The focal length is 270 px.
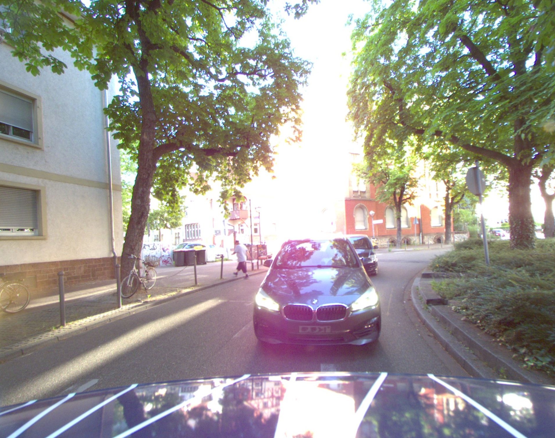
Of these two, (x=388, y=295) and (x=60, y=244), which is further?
(x=60, y=244)

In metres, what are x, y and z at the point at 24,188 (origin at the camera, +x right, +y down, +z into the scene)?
(-7.93, -0.93, 9.13)

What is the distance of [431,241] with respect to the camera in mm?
30105

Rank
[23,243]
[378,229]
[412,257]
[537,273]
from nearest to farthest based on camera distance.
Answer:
[537,273] → [23,243] → [412,257] → [378,229]

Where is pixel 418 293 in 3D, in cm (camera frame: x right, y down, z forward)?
(364, 192, 645)

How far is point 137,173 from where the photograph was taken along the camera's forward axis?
27.2 ft

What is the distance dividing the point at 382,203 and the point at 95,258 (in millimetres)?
26219

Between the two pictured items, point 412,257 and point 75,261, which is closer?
point 75,261

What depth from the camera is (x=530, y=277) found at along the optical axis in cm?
385

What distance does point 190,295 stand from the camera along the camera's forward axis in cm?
824

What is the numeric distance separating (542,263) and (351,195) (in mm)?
22836

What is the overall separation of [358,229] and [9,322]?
25.5m

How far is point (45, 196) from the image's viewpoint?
9624 mm

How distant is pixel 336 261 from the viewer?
5070 millimetres

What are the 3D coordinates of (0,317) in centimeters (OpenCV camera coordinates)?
(-586, 211, 594)

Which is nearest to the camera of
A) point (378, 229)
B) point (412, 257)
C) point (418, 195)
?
point (412, 257)

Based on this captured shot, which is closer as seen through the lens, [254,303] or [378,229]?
[254,303]

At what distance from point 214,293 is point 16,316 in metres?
4.51

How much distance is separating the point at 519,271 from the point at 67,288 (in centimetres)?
1294

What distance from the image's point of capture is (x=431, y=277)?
793 cm

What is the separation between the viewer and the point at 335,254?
5138mm

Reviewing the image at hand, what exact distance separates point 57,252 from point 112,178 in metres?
3.60

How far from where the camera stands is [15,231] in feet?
29.3
